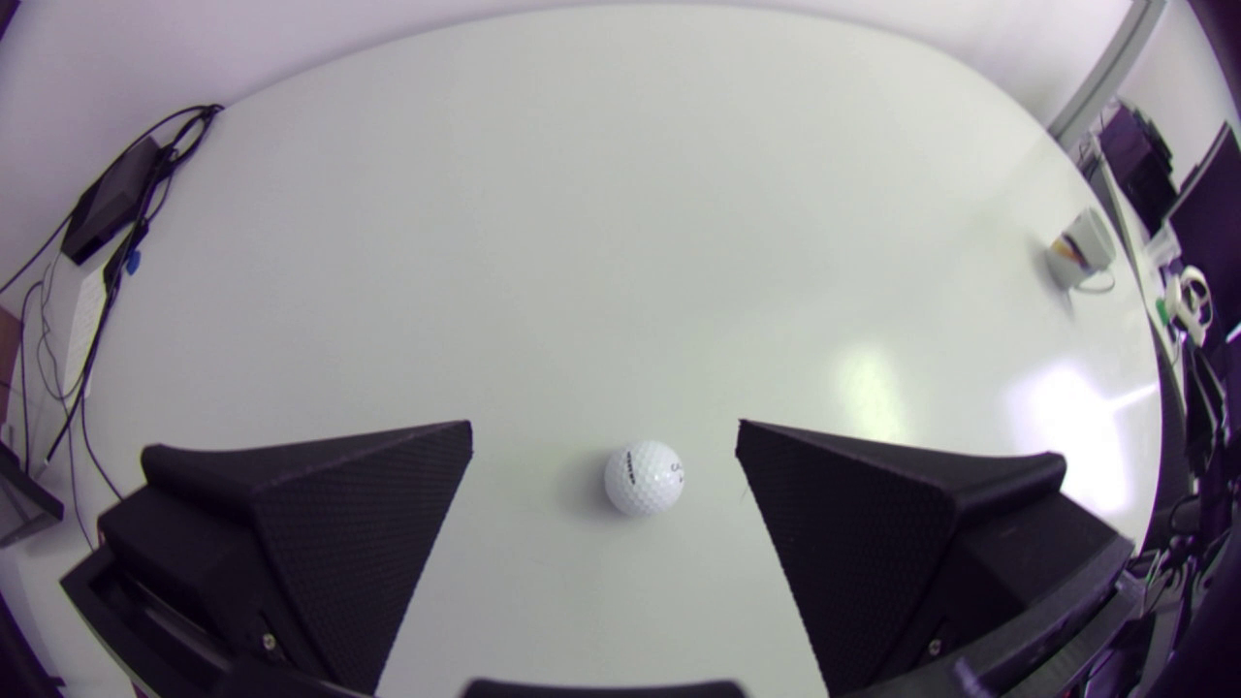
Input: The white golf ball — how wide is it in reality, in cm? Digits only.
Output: 4.1
